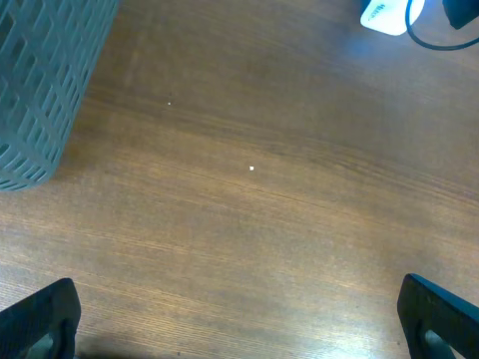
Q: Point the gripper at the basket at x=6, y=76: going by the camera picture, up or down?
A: up
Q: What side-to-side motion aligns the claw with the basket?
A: left by 0.179m
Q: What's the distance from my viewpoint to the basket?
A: 0.244m
